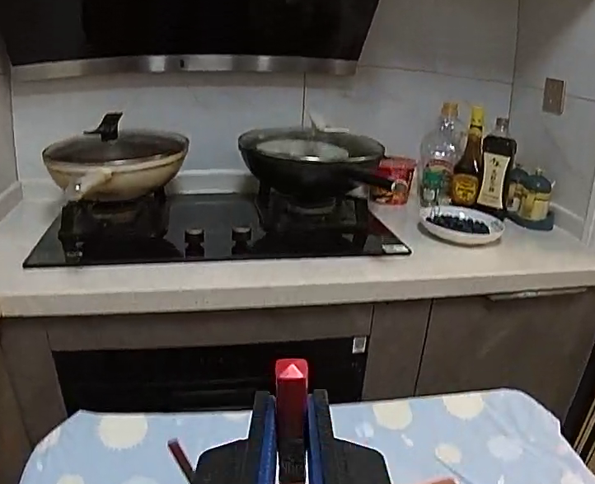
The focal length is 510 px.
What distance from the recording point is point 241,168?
4.463ft

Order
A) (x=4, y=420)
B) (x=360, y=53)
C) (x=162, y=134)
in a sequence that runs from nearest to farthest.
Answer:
(x=4, y=420)
(x=162, y=134)
(x=360, y=53)

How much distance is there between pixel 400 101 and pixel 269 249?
671 millimetres

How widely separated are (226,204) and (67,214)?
0.397 m

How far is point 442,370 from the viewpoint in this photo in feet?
3.311

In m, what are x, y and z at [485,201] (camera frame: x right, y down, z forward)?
(0.478, -0.107, 1.228)

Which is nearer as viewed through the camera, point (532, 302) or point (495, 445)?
point (495, 445)

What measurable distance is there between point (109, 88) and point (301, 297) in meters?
0.777

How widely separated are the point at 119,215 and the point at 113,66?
40.3 cm

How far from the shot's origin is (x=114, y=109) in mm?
1230

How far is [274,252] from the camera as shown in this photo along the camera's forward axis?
0.962 meters

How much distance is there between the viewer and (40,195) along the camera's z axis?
125.6cm

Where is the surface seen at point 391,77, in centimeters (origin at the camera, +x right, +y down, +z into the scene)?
(26.1, -46.0, 135.3)

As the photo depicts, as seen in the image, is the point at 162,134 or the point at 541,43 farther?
the point at 541,43

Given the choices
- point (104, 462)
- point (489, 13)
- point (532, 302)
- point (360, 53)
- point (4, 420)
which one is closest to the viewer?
point (104, 462)

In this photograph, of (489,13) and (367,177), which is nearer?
(367,177)

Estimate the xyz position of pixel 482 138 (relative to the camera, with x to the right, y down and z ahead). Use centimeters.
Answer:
(48.5, -27.7, 125.5)

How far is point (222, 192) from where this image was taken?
131.2 centimetres

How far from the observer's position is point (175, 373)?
880 millimetres

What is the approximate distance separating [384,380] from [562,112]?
0.859m

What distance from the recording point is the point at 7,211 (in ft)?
3.698

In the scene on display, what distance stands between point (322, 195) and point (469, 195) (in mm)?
441

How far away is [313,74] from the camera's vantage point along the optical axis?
1311mm
